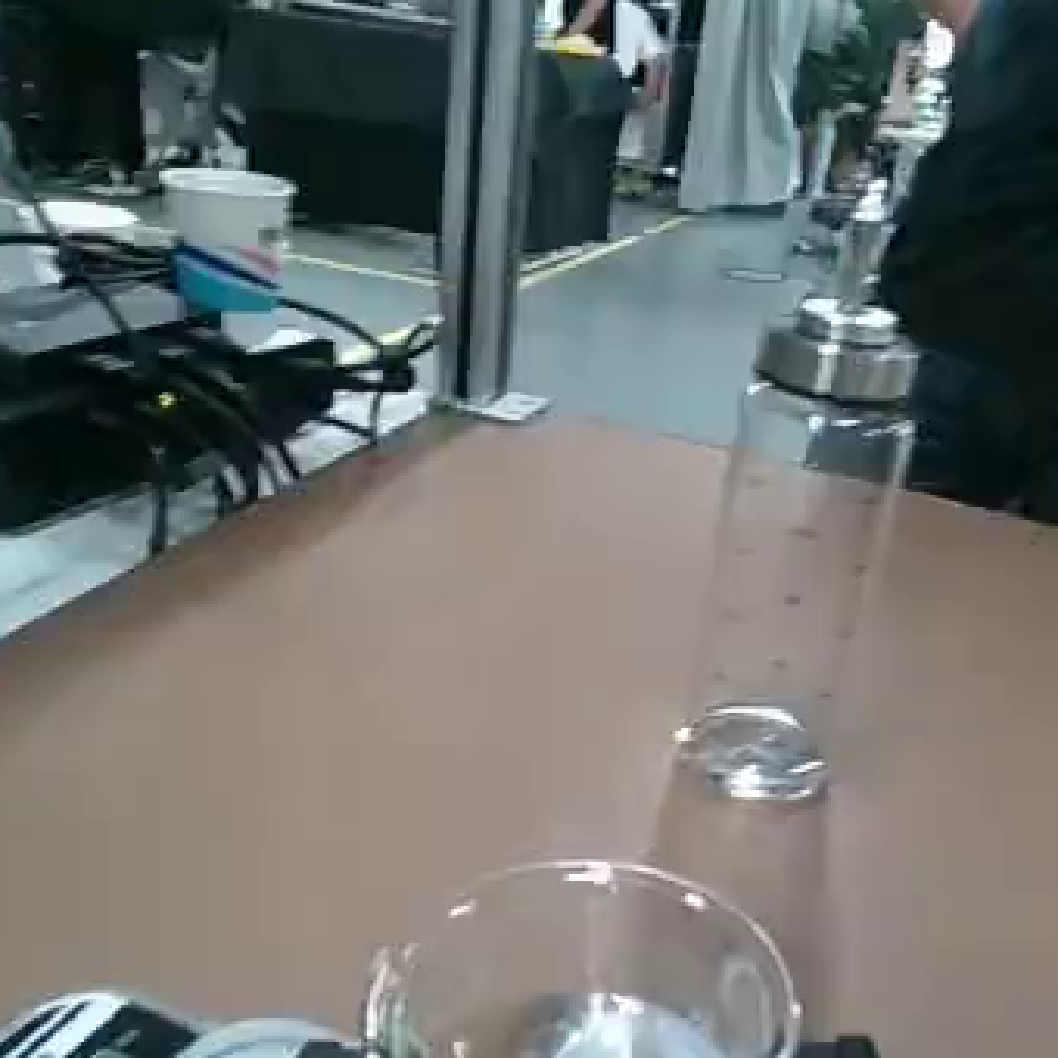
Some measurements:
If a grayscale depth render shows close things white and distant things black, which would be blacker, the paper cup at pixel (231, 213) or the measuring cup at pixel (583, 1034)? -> the paper cup
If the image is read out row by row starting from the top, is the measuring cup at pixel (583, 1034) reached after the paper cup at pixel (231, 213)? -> yes
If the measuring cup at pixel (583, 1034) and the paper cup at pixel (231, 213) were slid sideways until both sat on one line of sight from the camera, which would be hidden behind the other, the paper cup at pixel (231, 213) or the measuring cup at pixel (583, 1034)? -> the paper cup
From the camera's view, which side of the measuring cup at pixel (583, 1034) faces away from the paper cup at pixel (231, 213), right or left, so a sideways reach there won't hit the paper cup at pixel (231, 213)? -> right
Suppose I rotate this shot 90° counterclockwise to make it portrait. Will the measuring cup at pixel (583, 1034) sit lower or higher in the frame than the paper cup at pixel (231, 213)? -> higher
